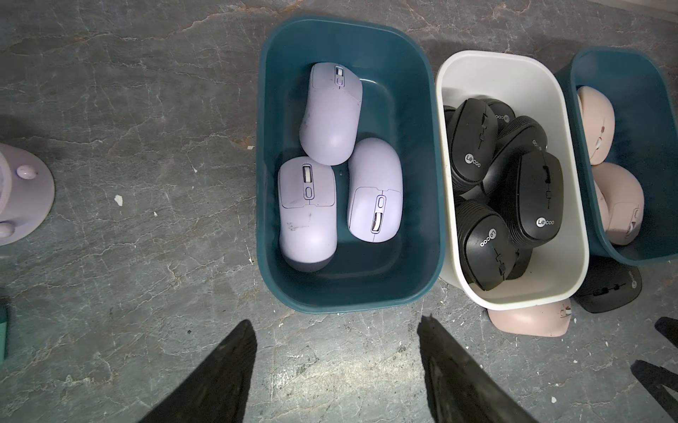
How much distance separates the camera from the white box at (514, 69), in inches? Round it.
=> roughly 11 in
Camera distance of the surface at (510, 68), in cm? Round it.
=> roughly 27 cm
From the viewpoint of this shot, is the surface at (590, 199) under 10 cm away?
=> no
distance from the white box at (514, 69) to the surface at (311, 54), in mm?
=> roughly 231 mm
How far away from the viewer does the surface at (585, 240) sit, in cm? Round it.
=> roughly 25 cm
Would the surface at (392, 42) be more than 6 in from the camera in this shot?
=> yes
